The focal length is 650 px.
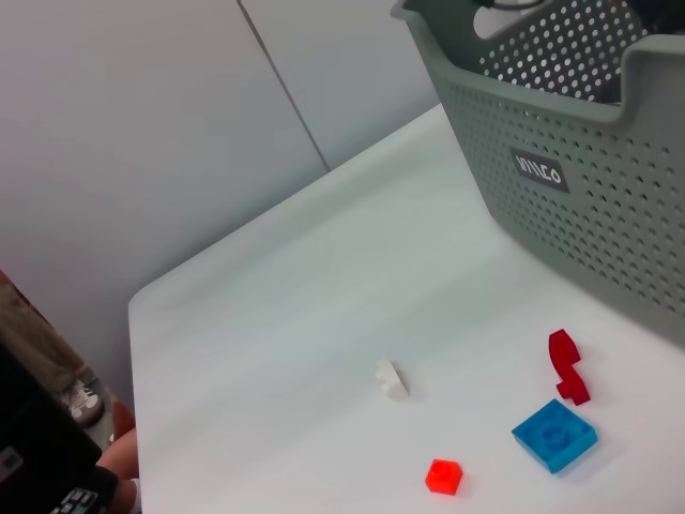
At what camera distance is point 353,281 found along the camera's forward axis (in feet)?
1.938

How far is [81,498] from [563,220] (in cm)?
68.4

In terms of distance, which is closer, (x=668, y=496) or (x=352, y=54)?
(x=668, y=496)

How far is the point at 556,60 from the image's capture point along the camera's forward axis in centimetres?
54.9

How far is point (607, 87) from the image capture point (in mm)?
565

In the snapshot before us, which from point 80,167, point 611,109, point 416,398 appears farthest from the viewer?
point 80,167

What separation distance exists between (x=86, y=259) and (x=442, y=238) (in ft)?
1.478

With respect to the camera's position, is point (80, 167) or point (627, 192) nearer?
point (627, 192)

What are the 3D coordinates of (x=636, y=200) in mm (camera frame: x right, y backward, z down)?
(139, -317, -29)

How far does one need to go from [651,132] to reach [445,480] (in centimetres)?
21.1

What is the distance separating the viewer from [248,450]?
47.7 cm

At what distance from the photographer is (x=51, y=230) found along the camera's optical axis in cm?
75.7

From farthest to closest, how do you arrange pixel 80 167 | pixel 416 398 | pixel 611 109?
pixel 80 167 > pixel 416 398 > pixel 611 109

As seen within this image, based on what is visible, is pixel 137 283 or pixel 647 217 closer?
pixel 647 217

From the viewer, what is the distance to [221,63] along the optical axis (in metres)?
0.749

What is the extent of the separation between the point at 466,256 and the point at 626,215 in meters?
0.211

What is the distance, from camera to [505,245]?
0.522m

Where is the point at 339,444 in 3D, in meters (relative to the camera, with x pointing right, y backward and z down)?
(-0.006, -0.437, 0.124)

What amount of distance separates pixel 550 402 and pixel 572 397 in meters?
0.013

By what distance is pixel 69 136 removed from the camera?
723 mm

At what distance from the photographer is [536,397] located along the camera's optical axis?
0.390 metres

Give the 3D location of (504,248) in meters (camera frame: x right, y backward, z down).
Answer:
(0.125, -0.521, -0.009)

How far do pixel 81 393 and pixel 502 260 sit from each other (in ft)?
7.118
